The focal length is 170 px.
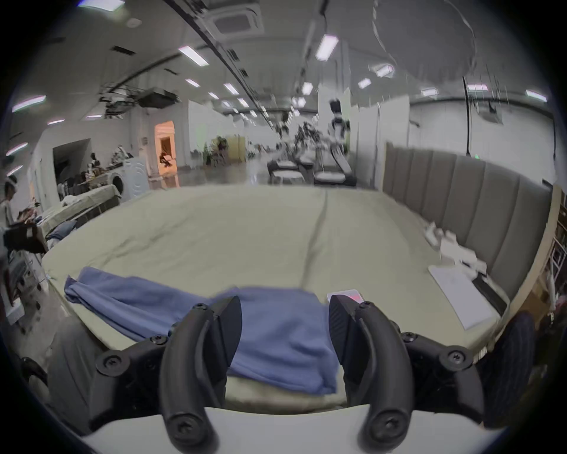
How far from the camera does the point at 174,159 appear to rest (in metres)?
6.176

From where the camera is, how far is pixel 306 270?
1.211 ft

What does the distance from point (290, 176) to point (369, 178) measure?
256.8 cm

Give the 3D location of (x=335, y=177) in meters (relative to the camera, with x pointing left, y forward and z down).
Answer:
(-0.817, 2.461, -0.772)

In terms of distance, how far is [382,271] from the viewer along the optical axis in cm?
35.7

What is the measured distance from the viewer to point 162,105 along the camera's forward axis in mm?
4696

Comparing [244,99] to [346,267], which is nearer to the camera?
[346,267]

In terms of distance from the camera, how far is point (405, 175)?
79.4cm

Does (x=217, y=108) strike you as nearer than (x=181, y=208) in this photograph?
No

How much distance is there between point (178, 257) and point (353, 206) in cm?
75.8

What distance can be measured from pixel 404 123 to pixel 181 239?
10.049 feet

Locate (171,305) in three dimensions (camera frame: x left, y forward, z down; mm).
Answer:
(209, 247, 146)

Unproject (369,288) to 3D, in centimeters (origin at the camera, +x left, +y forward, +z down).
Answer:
(-18.4, 31.3, 12.9)

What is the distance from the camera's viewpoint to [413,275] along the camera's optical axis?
33.0cm

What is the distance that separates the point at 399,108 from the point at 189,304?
3.328 metres

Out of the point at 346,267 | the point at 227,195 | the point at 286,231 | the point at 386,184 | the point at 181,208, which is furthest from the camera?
the point at 386,184

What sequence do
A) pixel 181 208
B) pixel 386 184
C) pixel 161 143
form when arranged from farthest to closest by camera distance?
pixel 161 143 > pixel 386 184 > pixel 181 208

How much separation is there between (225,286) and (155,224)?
489mm

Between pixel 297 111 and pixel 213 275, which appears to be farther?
pixel 297 111

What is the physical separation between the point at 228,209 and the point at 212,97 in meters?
8.800

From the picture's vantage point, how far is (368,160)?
3272 mm

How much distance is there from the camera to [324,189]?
1.071 meters

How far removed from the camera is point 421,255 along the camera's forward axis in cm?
39.9
